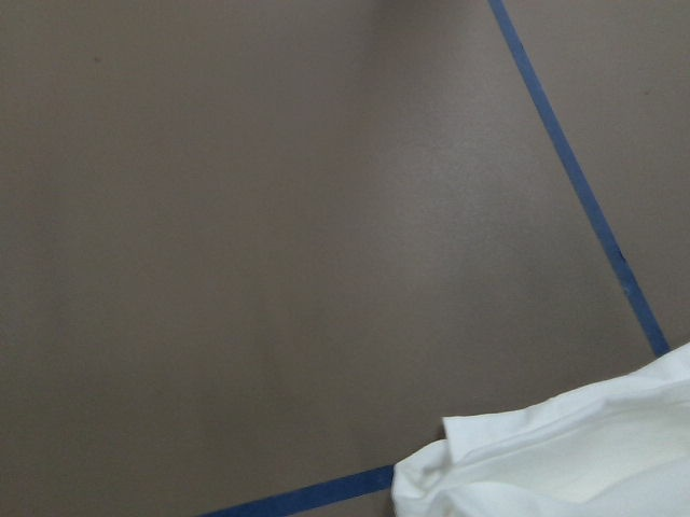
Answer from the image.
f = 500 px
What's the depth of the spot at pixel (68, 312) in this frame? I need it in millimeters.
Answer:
267
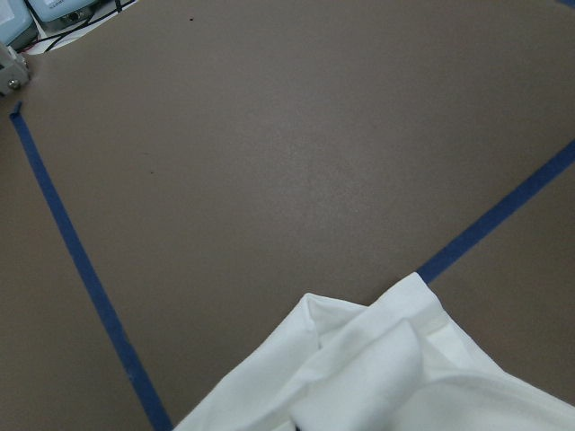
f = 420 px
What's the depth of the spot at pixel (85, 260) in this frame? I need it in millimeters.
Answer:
288
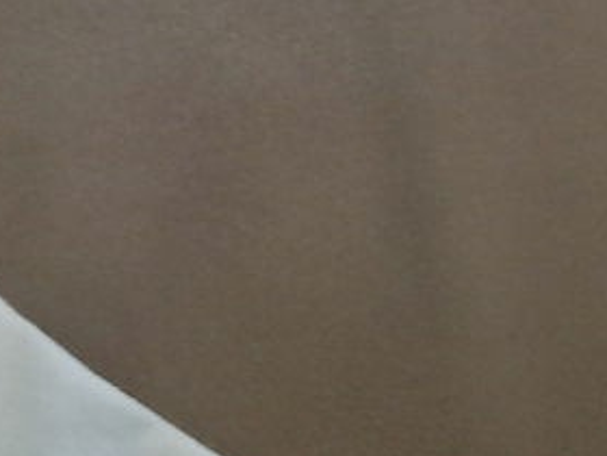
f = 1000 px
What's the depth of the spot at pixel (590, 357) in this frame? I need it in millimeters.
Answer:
175
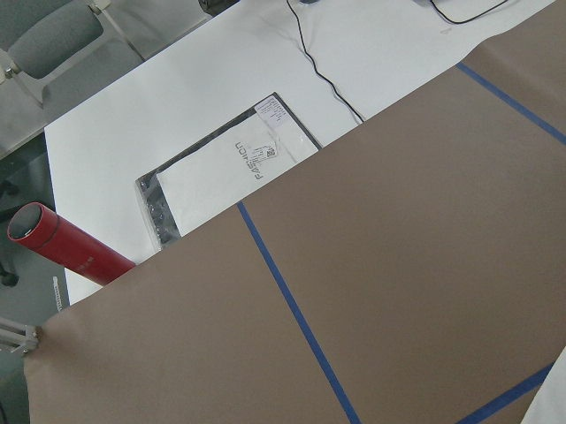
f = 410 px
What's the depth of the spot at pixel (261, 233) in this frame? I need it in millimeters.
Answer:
597
